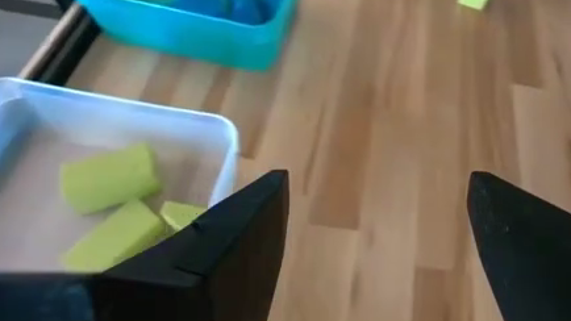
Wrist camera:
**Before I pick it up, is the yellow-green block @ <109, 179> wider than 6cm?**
No

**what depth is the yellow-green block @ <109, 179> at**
Roughly 29.9cm

